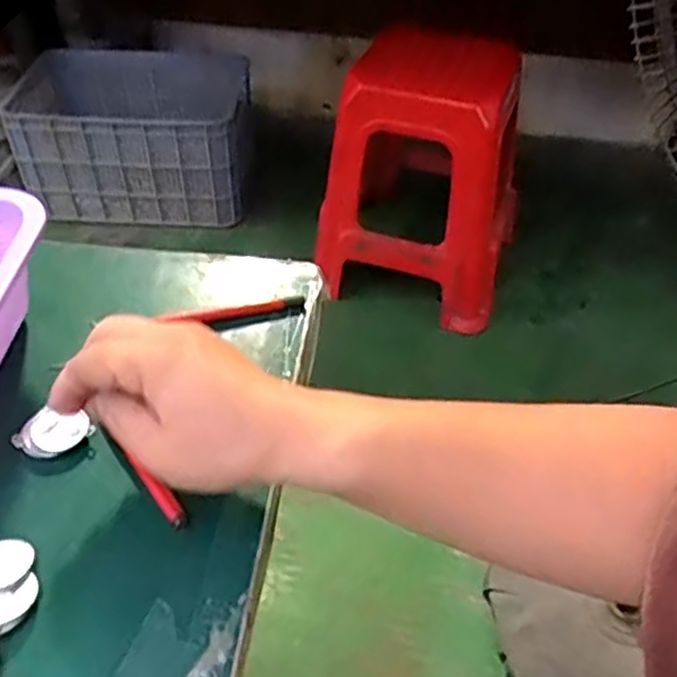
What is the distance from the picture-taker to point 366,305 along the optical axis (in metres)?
1.487

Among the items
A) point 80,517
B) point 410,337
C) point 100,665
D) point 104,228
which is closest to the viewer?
point 100,665

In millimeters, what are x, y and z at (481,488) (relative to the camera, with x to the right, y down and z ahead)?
(64, 67, 320)

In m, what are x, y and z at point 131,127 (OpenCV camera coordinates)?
(-0.429, -0.438, 1.481)

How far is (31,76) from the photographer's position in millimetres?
1659

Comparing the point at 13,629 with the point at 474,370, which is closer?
the point at 13,629

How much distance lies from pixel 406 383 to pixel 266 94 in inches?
35.19

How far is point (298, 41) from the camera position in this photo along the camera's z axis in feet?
5.753

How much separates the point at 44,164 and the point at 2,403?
1.309m

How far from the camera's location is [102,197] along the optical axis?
5.286ft

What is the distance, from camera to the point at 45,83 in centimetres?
165.9

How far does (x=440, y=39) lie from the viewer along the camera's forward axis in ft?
4.713

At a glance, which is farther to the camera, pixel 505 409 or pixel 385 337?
pixel 385 337

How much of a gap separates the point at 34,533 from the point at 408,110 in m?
1.002

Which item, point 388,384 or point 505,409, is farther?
point 388,384

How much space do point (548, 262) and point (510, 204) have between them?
0.148 metres

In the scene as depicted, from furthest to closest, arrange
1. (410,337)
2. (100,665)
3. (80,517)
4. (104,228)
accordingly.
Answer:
1. (104,228)
2. (410,337)
3. (80,517)
4. (100,665)

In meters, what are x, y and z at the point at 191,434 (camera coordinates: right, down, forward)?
(-0.061, 0.040, 0.297)

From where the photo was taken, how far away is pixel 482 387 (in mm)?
1578

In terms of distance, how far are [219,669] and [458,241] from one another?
1.123m

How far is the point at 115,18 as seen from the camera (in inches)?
72.06

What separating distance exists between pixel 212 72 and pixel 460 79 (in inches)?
22.14

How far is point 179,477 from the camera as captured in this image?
30.3 centimetres
